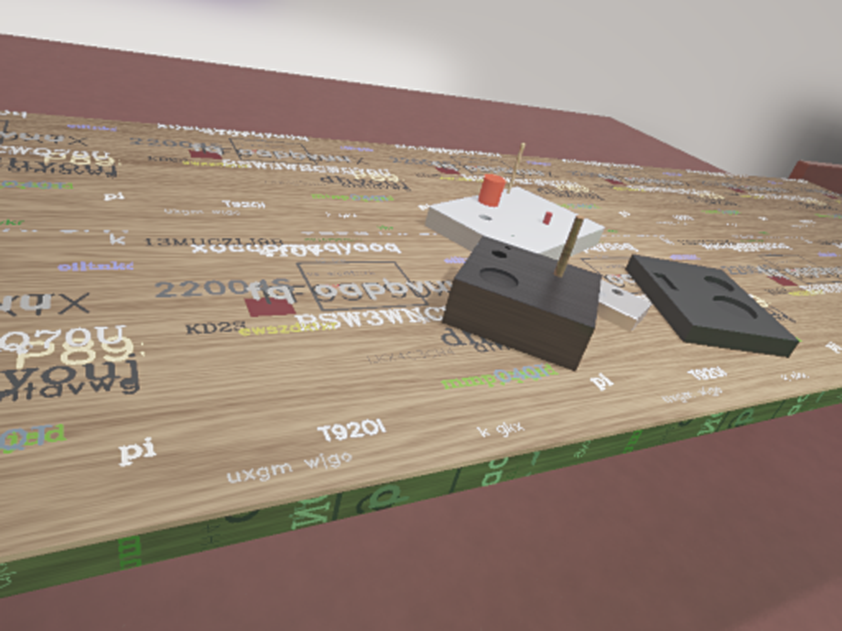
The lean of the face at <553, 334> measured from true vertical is 0°.
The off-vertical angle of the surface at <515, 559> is 90°.
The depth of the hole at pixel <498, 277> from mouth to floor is 4 mm.
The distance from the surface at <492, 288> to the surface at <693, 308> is 255 mm.
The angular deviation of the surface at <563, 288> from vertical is 90°.
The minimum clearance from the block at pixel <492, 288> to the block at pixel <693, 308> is 98 mm.
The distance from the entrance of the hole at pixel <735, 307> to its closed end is 7 mm.
